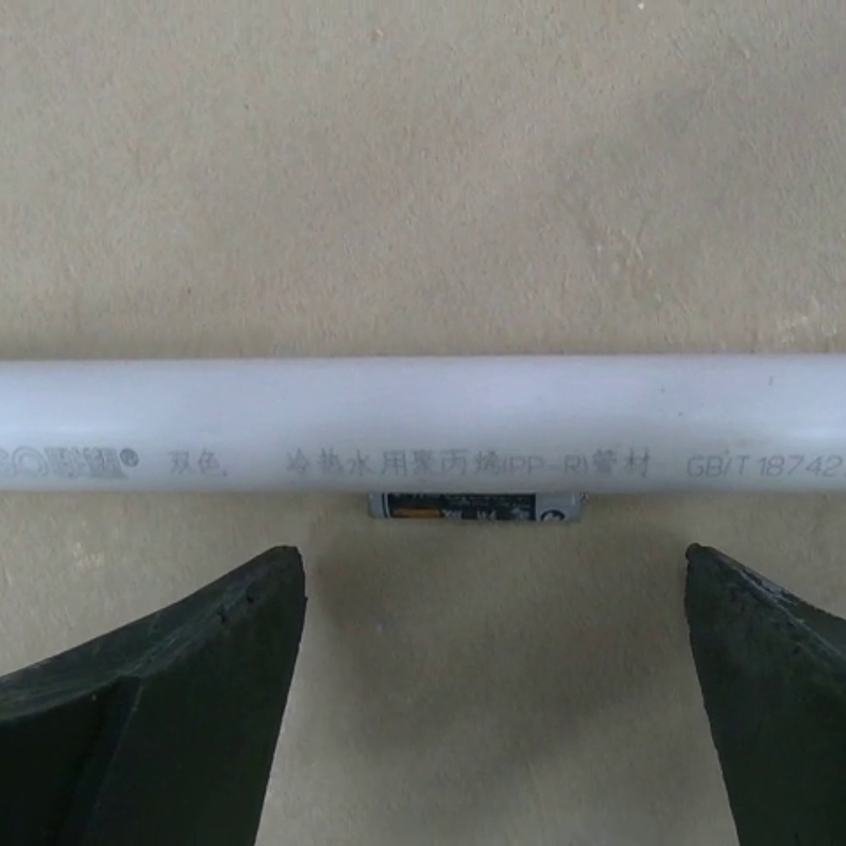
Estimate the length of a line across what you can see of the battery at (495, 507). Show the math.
Physical size ≈ 4.2 cm
Edges: (369, 507), (582, 507)
Size in the image = 582 − 369 = 213 px
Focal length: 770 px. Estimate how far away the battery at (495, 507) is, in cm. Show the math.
Distance = focal length × physical size / size in the image = 770 × 4.2 / 213 = 15.2 cm
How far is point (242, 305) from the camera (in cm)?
16.3
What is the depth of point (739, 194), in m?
0.16
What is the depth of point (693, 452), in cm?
12.7
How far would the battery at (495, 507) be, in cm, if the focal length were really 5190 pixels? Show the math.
Distance = focal length × physical size / size in the image = 5190 × 4.2 / 213 = 102.3 cm
